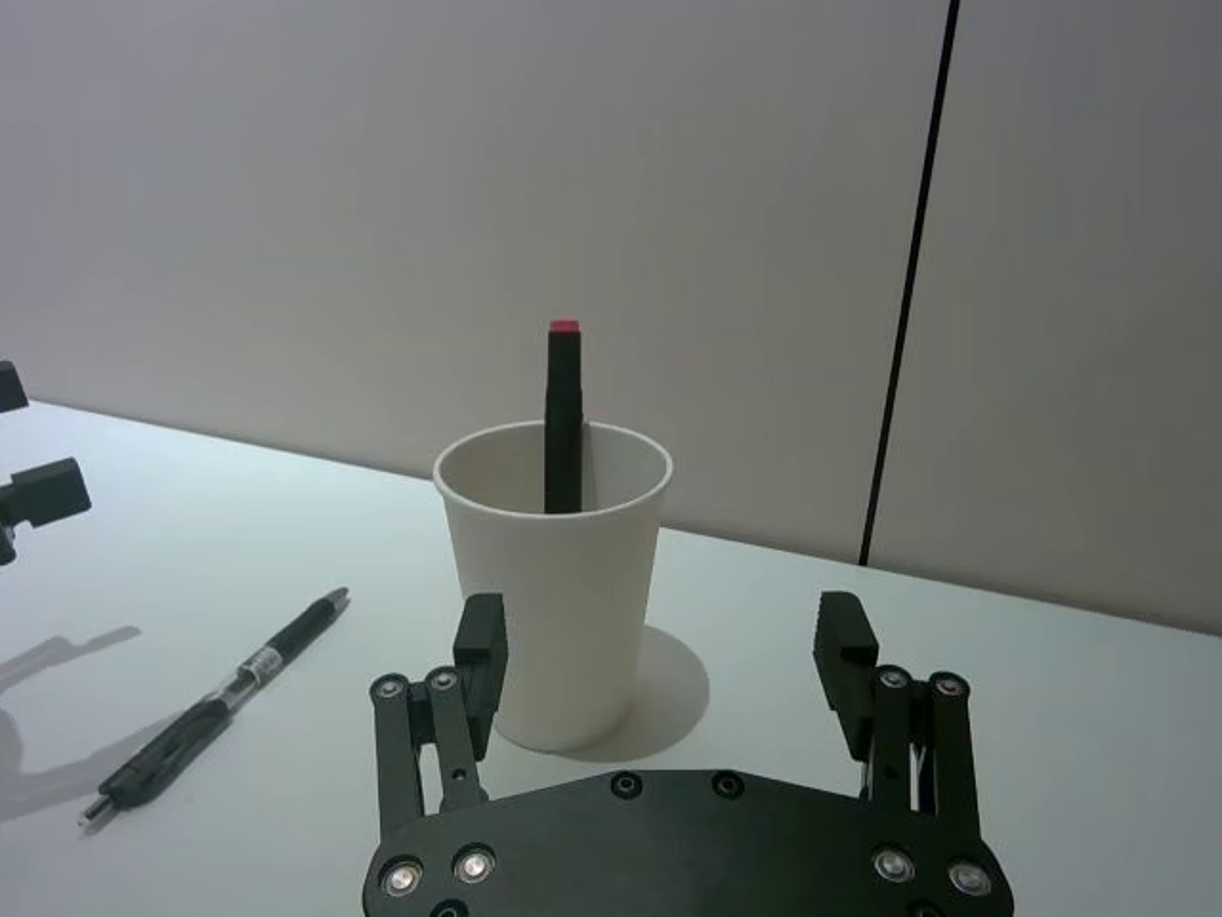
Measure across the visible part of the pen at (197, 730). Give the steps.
True size ≈ 14.1 cm
Edges: (86, 826), (348, 600)
Apparent size = √((348 - 86)² + (826 - 600)²) = 346 px
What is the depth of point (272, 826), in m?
0.26
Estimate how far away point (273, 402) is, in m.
0.56
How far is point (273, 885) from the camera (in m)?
0.24
